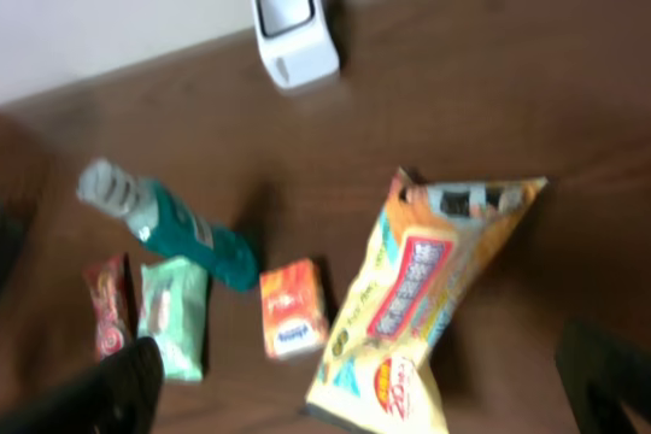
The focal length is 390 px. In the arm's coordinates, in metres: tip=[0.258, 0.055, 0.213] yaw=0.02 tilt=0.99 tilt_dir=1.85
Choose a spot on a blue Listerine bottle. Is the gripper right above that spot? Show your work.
Blue Listerine bottle: pixel (175, 234)
Spot straight below the gripper: (445, 403)
Error right in the picture ~ -0.181 m
Error up in the picture ~ 0.115 m
Picture right, in the arm's axes = (cos(yaw), sin(yaw)) = (cos(0.02), sin(0.02)) = (1.000, 0.020)
Picture up, in the arm's axes = (-sin(yaw), cos(yaw)) = (-0.020, 1.000)
Move = error right * picture right + error up * picture up = -0.181 * (1.000, 0.020) + 0.115 * (-0.020, 1.000) = (-0.183, 0.111) m
Target = tip + move = (0.258, 0.055) + (-0.183, 0.111) = (0.075, 0.166) m
Length of the move = sqrt((-0.183)**2 + 0.111**2) = 0.214 m
Lined up (within 0.02 m)? 0.214 >= 0.02, so no
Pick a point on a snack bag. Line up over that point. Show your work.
Snack bag: pixel (293, 297)
Spot straight below the gripper: (445, 403)
Error right in the picture ~ -0.122 m
Error up in the picture ~ 0.085 m
Picture right, in the arm's axes = (cos(yaw), sin(yaw)) = (cos(0.02), sin(0.02)) = (1.000, 0.020)
Picture up, in the arm's axes = (-sin(yaw), cos(yaw)) = (-0.020, 1.000)
Move = error right * picture right + error up * picture up = -0.122 * (1.000, 0.020) + 0.085 * (-0.020, 1.000) = (-0.124, 0.083) m
Target = tip + move = (0.258, 0.055) + (-0.124, 0.083) = (0.134, 0.138) m
Length of the move = sqrt((-0.124)**2 + 0.083**2) = 0.149 m
Lined up already (within 0.02 m)? 0.149 >= 0.02, so no
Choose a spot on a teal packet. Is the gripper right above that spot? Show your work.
Teal packet: pixel (172, 315)
Spot straight below the gripper: (445, 403)
Error right in the picture ~ -0.250 m
Error up in the picture ~ 0.080 m
Picture right, in the arm's axes = (cos(yaw), sin(yaw)) = (cos(0.02), sin(0.02)) = (1.000, 0.020)
Picture up, in the arm's axes = (-sin(yaw), cos(yaw)) = (-0.020, 1.000)
Move = error right * picture right + error up * picture up = -0.250 * (1.000, 0.020) + 0.080 * (-0.020, 1.000) = (-0.252, 0.075) m
Target = tip + move = (0.258, 0.055) + (-0.252, 0.075) = (0.006, 0.130) m
Length of the move = sqrt((-0.252)**2 + 0.075**2) = 0.263 m
Lined up (within 0.02 m)? 0.263 >= 0.02, so no
